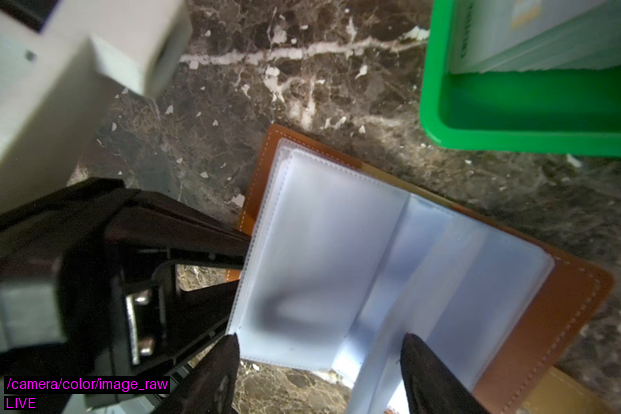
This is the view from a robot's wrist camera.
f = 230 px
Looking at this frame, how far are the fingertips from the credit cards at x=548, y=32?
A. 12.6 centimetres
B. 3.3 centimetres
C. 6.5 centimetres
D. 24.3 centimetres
A
